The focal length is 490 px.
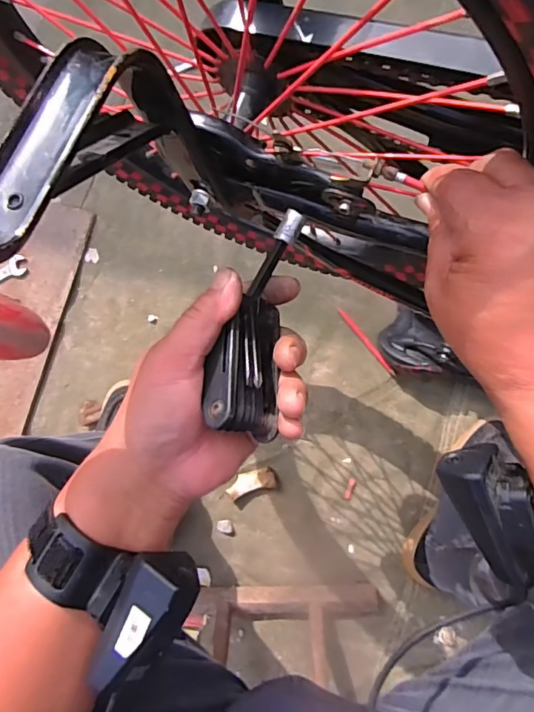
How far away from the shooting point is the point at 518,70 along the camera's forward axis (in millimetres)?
209

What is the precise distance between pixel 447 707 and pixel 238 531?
1.460 feet

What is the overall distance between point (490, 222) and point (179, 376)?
0.551 feet

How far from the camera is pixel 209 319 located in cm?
26.4

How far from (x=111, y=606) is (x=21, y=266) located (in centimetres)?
71.7

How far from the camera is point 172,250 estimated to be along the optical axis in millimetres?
821

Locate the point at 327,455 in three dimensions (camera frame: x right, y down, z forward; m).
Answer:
(0.096, 0.157, 0.799)

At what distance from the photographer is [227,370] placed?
10.42 inches

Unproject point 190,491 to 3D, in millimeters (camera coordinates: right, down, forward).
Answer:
(-44, 77, 287)

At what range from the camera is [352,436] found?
2.605ft

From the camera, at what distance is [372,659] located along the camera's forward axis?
0.749 meters

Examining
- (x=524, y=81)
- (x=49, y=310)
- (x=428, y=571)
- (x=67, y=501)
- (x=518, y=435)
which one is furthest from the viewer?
(x=49, y=310)

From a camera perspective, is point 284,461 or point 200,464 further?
point 284,461

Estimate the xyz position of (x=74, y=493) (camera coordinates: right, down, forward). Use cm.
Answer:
(-10.7, 7.6, 27.6)

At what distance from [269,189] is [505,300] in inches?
7.13

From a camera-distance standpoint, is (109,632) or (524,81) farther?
(109,632)

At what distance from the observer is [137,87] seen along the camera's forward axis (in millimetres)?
257

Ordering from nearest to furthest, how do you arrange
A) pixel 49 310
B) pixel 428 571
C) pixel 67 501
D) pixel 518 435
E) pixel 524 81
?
pixel 524 81 → pixel 518 435 → pixel 67 501 → pixel 428 571 → pixel 49 310

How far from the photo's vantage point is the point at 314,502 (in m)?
0.792

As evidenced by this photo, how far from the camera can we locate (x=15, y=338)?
0.146 metres

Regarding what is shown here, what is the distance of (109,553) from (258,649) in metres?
0.623

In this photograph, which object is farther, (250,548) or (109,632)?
(250,548)

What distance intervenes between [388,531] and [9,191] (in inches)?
28.70
